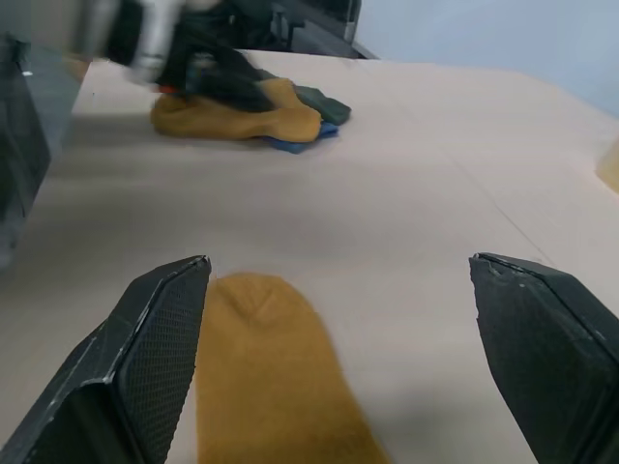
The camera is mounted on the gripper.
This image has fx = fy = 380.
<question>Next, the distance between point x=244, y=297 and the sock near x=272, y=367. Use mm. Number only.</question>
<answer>50</answer>
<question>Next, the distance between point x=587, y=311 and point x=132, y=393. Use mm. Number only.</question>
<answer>78</answer>
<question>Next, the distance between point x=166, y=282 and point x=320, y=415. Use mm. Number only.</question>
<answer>139</answer>
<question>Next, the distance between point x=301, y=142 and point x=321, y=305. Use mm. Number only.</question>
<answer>206</answer>
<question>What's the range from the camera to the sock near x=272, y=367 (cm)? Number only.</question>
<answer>20.0</answer>
